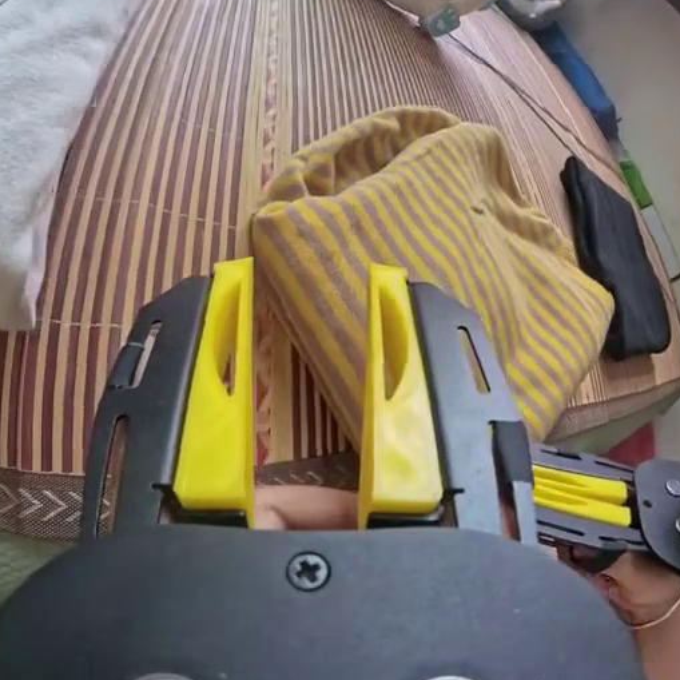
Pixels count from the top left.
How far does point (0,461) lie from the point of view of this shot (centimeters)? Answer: I'd say 12.8 centimeters.
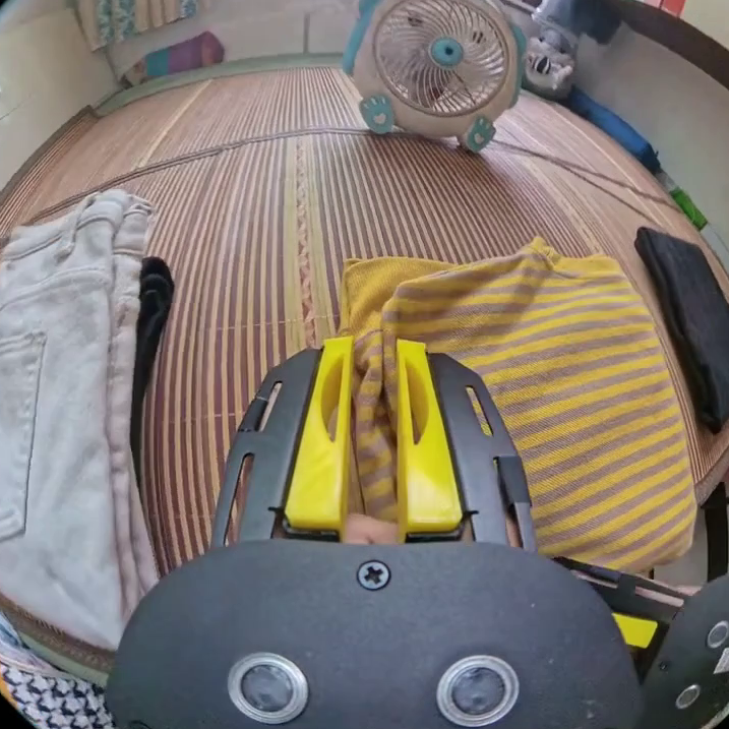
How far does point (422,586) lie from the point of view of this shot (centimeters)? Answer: I'd say 4.4 centimeters.
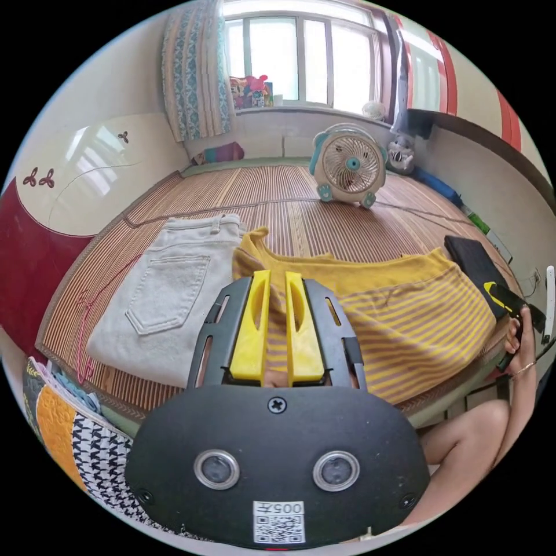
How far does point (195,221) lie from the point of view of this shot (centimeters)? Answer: I'd say 31.2 centimeters.
